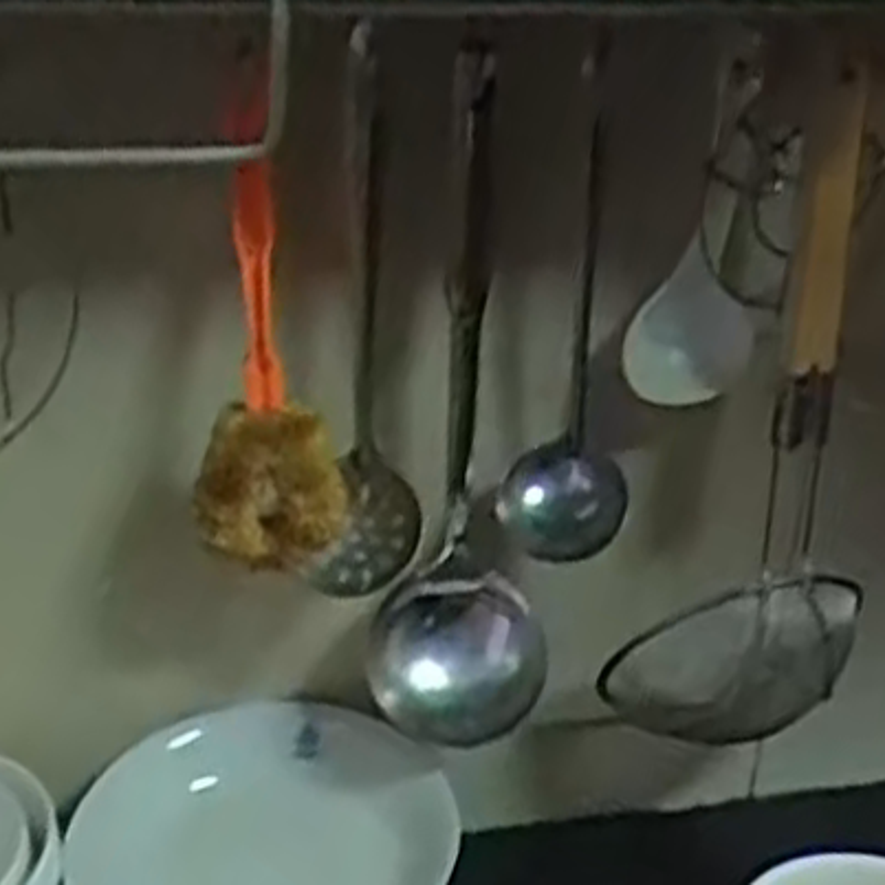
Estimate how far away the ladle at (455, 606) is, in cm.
72.3
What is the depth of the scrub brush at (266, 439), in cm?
68.0
